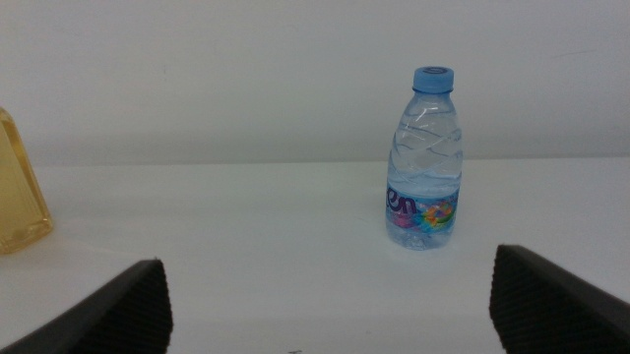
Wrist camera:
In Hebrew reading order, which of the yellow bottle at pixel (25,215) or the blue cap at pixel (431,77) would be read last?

The yellow bottle

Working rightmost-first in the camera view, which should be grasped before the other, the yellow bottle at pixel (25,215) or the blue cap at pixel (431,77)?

The blue cap

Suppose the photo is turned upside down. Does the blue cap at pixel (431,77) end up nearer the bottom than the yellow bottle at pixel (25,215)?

Yes

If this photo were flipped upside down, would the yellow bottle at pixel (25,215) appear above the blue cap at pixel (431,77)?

Yes

